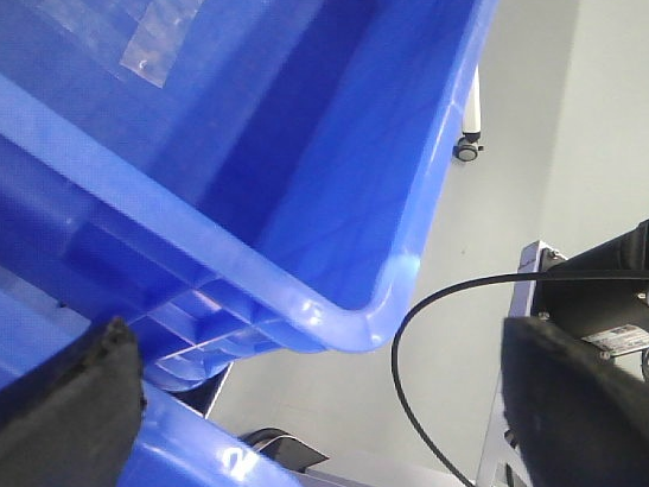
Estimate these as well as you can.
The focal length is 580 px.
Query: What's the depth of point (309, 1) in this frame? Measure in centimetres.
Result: 49.6 centimetres
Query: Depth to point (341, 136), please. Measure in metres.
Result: 0.392 metres
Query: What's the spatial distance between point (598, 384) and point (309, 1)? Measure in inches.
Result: 18.7 inches
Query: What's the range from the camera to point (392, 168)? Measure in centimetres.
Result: 28.1 centimetres
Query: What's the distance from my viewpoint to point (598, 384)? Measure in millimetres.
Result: 81 millimetres
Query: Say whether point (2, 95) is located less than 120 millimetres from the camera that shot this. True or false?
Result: False
